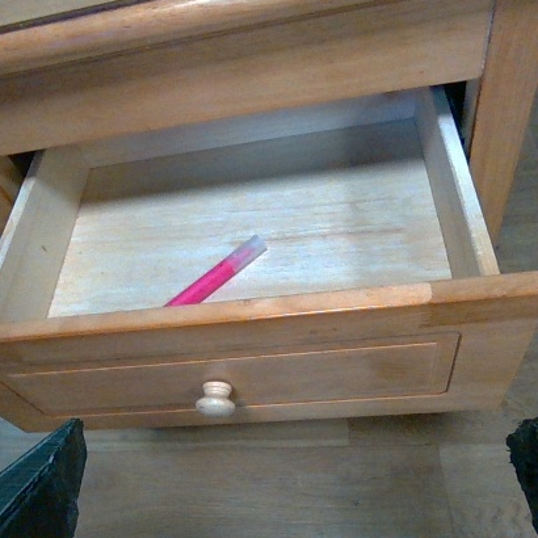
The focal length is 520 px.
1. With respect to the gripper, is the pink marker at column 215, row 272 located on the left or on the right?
Left
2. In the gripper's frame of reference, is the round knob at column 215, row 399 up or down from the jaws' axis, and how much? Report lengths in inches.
Down by 5.4 inches
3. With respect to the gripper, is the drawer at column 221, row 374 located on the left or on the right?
Left
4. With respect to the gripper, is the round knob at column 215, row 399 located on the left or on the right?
Left
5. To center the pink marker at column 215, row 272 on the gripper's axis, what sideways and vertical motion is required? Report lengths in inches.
Left by 1.3 inches, down by 4.4 inches
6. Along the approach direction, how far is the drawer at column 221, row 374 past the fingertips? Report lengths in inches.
Approx. 7.2 inches
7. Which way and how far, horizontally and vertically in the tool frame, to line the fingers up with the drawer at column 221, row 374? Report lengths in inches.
Left by 0.9 inches, down by 4.8 inches
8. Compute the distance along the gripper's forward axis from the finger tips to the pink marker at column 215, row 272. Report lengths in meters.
Approx. 0.304 meters
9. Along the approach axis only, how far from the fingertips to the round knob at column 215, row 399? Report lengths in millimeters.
Approx. 176 millimeters
